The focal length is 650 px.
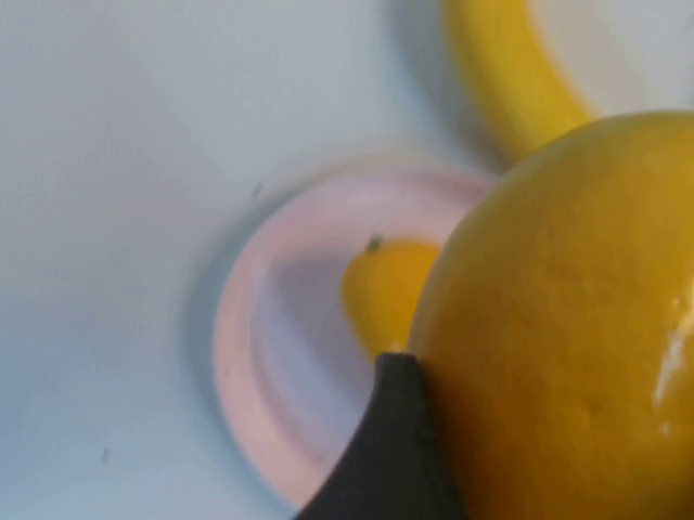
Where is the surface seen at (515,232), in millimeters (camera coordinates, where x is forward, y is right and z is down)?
(96, 25, -5)

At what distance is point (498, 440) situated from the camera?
3.51 inches

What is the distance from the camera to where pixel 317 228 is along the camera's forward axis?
0.30 m

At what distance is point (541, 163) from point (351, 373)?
0.22 metres

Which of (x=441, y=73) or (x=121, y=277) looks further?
(x=121, y=277)

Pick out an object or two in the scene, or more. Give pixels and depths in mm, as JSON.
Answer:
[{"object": "held fruit", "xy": [564, 326], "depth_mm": 87}]

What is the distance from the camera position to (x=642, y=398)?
0.08 meters

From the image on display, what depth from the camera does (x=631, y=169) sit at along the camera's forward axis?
0.297ft

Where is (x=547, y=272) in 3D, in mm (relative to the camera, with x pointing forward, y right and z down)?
(90, 28, 1)

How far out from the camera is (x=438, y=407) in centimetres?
10.0

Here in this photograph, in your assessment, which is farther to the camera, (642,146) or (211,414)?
(211,414)

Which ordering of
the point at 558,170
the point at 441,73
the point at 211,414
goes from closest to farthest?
the point at 558,170 < the point at 441,73 < the point at 211,414

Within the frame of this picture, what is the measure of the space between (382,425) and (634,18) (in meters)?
0.25

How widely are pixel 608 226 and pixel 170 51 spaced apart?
27.5 cm

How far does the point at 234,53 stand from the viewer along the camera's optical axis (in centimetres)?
31.0

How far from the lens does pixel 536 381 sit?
3.41 inches

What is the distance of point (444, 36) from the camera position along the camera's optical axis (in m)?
0.29
